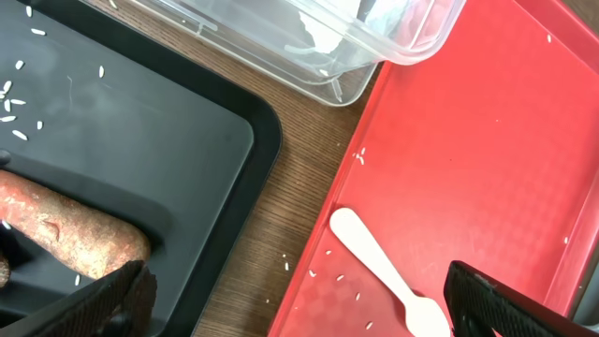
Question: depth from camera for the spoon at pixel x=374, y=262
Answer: About 9.7 inches

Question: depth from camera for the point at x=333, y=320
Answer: About 9.5 inches

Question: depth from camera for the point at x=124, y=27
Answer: About 5.9 inches

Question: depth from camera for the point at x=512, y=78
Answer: About 10.8 inches

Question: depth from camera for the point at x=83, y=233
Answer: About 6.2 inches

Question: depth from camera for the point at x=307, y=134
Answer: About 8.9 inches

